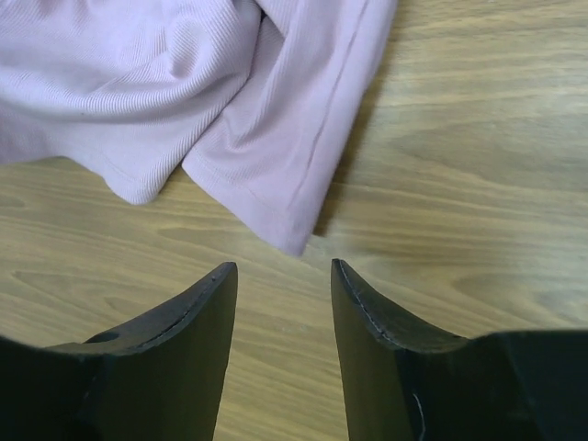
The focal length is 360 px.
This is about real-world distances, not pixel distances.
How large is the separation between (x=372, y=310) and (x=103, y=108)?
7.36 inches

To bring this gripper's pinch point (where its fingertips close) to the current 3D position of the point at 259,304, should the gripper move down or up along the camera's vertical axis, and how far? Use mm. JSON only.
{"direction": "down", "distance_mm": 33}

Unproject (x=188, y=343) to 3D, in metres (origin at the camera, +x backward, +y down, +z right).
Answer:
(-0.085, 0.028, -0.025)

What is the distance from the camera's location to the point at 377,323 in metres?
0.082

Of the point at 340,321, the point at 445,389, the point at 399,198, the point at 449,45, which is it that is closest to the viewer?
the point at 445,389

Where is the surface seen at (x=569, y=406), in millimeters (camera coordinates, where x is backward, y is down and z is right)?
(-30, 15, 23)

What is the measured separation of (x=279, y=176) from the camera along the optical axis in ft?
0.642

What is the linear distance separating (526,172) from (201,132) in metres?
0.168

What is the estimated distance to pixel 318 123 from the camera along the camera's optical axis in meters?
0.180

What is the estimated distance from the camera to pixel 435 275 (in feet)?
0.600

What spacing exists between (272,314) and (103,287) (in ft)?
0.501

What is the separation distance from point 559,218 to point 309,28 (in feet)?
0.453

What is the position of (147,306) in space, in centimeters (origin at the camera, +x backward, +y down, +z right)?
(-27.4, 6.3, -11.2)

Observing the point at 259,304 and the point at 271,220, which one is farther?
the point at 259,304

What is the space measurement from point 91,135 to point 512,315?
27.1 cm

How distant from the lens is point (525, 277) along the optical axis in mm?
167

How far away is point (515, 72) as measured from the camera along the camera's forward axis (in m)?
0.150

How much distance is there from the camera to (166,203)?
24.2cm

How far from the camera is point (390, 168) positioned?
0.589 ft

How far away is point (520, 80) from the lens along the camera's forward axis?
150 mm

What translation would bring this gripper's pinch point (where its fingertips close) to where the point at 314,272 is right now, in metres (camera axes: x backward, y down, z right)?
(-0.061, 0.009, 0.016)

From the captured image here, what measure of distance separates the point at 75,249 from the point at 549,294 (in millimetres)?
322

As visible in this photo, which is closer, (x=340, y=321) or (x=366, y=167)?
(x=340, y=321)

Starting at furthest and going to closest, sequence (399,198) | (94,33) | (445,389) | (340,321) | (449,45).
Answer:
(94,33) > (399,198) > (449,45) > (340,321) > (445,389)

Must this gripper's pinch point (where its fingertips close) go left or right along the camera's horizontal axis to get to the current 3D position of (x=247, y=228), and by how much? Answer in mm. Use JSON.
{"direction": "left", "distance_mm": 24}

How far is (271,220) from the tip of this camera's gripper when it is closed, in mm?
54

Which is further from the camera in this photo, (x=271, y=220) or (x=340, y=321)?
(x=271, y=220)
